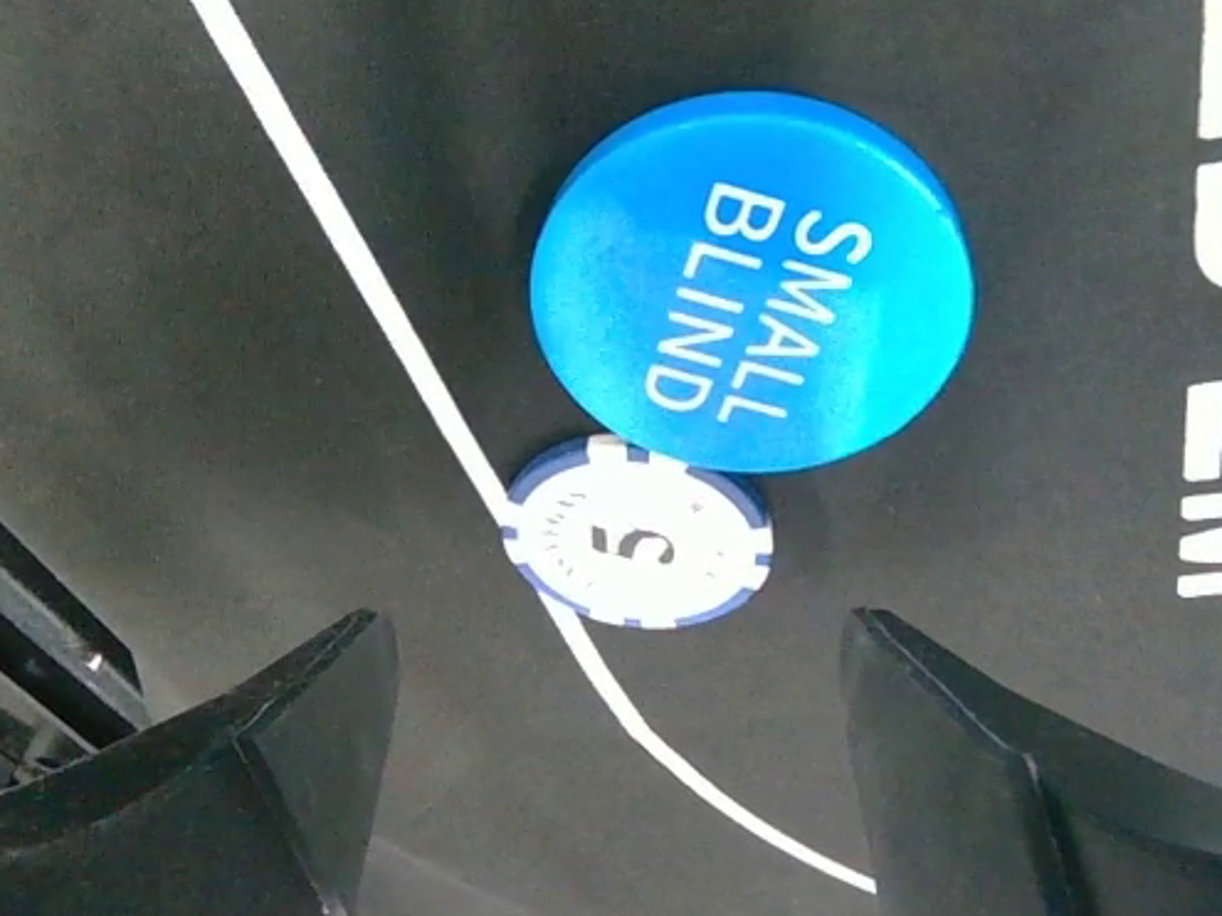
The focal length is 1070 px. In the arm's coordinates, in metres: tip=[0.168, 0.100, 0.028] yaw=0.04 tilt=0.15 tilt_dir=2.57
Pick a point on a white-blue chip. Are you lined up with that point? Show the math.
White-blue chip: at (640, 537)
Going straight down, the gripper lands at: (629, 546)
Offset right in the picture ≈ 0.002 m
Offset up in the picture ≈ 0.002 m
Picture right, in the arm's axes = (cos(yaw), sin(yaw)) = (cos(0.04), sin(0.04)) = (0.999, 0.040)
Picture up, in the arm's axes = (-sin(yaw), cos(yaw)) = (-0.040, 0.999)
Move = offset right · picture right + offset up · picture up = 0.002 · (0.999, 0.040) + 0.002 · (-0.040, 0.999) = (0.002, 0.002) m
Target = tip + move = (0.168, 0.100) + (0.002, 0.002) = (0.170, 0.102) m
Length of the move = √(0.002² + 0.002²) = 0.003 m
Lined up (within 0.02 m)? 0.003 < 0.02, so yes
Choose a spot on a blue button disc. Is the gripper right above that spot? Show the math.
Blue button disc: at (756, 280)
Going straight down, the gripper lands at: (629, 546)
Offset right in the picture ≈ 0.015 m
Offset up in the picture ≈ 0.051 m
Picture right, in the arm's axes = (cos(yaw), sin(yaw)) = (cos(0.04), sin(0.04)) = (0.999, 0.040)
Picture up, in the arm's axes = (-sin(yaw), cos(yaw)) = (-0.040, 0.999)
Move = offset right · picture right + offset up · picture up = 0.015 · (0.999, 0.040) + 0.051 · (-0.040, 0.999) = (0.013, 0.052) m
Target = tip + move = (0.168, 0.100) + (0.013, 0.052) = (0.181, 0.152) m
Length of the move = √(0.013² + 0.052²) = 0.054 m
Lined up (within 0.02 m)? 0.054 ≥ 0.02, so no
